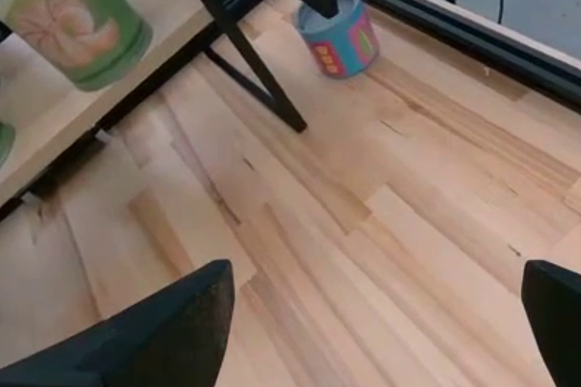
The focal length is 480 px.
Is moving up or moving down in the wrist cam view what aims the gripper at the bluish can? up
Tell me how much farther the gripper must advance to line up with the bluish can. A rough figure will do. around 34 centimetres
